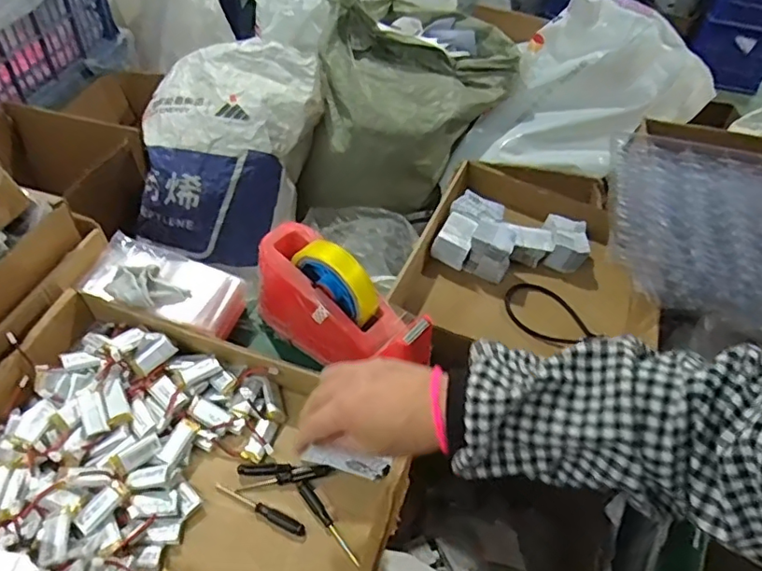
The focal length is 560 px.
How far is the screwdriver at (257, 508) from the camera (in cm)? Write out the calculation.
Opposite edges: (217, 484), (305, 534)
Actual size across the view ~ 8.9 cm
Size in pixels = sqrt((305 - 217)**2 + (534 - 484)**2) = 101 px
Depth = focal length * actual size / size in pixels = 560 * 8.9 / 101 = 49.3 cm
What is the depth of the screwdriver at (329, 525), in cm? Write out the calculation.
Opposite edges: (302, 481), (356, 566)
Actual size across the view ~ 8.7 cm
Size in pixels = sqrt((356 - 302)**2 + (566 - 481)**2) = 101 px
Depth = focal length * actual size / size in pixels = 560 * 8.7 / 101 = 48.2 cm
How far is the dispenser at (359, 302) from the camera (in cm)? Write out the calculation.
Opposite edges: (268, 233), (428, 364)
Actual size across the view ~ 20.6 cm
Size in pixels = sqrt((428 - 268)**2 + (364 - 233)**2) = 207 px
Depth = focal length * actual size / size in pixels = 560 * 20.6 / 207 = 55.7 cm
